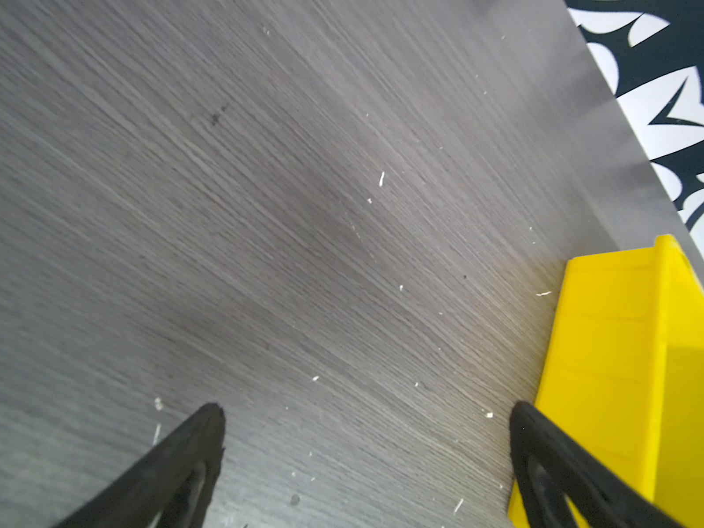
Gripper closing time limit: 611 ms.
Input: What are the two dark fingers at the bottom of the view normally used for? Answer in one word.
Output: Gripping
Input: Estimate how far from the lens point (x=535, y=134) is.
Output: Point (x=535, y=134) has a depth from the camera of 28.5 cm.
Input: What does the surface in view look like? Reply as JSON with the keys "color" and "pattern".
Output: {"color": "grey", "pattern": "wood grain"}
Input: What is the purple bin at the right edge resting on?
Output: The bin is yellow, not purple; it's on the table.
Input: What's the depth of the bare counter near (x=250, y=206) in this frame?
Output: In this image, the depth of the bare counter near (x=250, y=206) is roughly 14.7 cm.
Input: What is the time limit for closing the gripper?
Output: 611 ms
